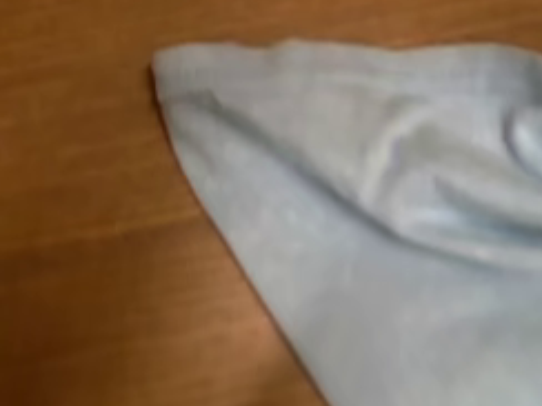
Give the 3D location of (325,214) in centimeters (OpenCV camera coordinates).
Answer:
(1.7, 0.3, 23.3)

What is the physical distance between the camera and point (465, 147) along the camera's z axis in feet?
0.784

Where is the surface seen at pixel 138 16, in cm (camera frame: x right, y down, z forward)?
(-4.4, -6.2, 23.7)

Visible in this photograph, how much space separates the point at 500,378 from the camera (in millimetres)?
230

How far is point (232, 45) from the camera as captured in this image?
9.31 inches

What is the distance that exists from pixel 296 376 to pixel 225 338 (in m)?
0.025

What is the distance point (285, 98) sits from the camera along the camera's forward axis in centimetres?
23.6

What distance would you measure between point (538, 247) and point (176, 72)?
131 millimetres

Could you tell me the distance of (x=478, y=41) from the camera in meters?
0.244

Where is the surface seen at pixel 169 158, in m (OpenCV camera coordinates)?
(-0.033, -0.014, 0.232)

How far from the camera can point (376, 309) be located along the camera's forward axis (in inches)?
9.08

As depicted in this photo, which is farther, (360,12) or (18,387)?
(360,12)

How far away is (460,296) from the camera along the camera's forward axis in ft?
0.764

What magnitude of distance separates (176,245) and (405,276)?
0.073 meters

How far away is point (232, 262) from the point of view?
0.753 feet

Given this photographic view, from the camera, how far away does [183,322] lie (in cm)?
22.6

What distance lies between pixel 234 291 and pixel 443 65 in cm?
10.2

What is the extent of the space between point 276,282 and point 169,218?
39 millimetres
